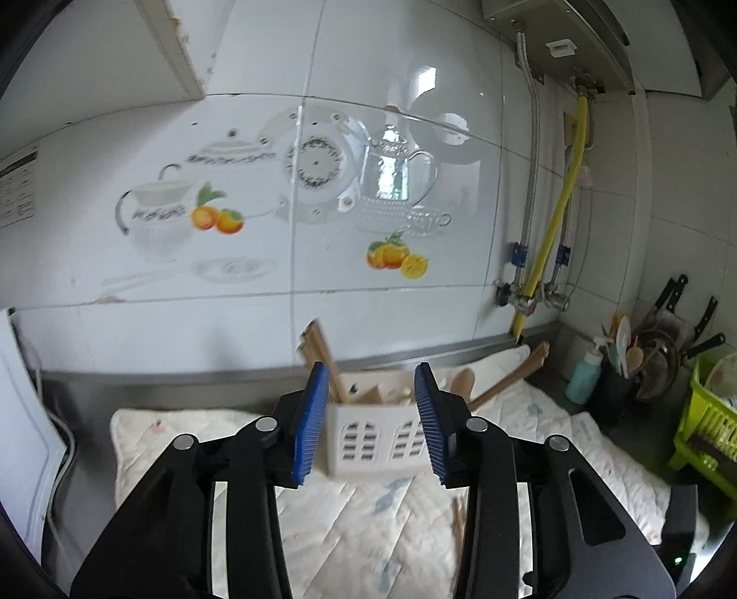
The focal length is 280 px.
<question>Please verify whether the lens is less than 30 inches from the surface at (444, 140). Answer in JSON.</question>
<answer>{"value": true}</answer>
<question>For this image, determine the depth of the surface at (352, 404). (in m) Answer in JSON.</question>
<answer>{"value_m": 0.279}</answer>
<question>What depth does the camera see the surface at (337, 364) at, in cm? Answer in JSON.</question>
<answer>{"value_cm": 40.4}</answer>
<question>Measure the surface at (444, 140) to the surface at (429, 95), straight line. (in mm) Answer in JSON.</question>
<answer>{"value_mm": 73}</answer>
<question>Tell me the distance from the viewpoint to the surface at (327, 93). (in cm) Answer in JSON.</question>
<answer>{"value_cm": 28.0}</answer>
